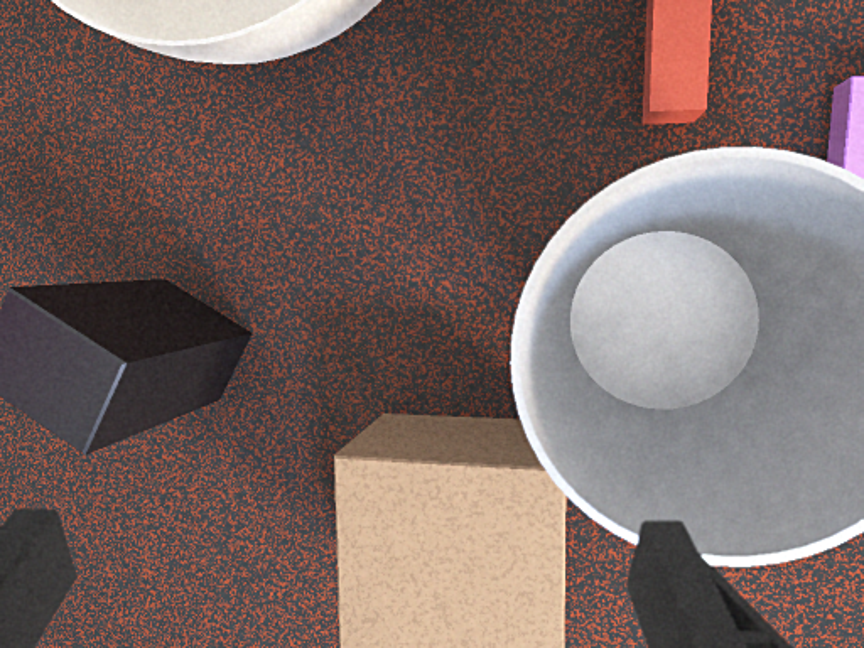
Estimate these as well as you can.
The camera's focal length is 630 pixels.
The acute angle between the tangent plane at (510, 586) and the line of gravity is 90 degrees.
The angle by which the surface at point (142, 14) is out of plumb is 25 degrees.
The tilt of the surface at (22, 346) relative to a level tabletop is 0 degrees.
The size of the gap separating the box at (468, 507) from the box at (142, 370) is 63 millimeters.
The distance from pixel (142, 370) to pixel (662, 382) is 173 millimeters.
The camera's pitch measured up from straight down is 14 degrees.
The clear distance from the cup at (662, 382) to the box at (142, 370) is 114 millimeters.
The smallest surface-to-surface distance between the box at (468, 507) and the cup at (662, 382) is 7 millimeters.
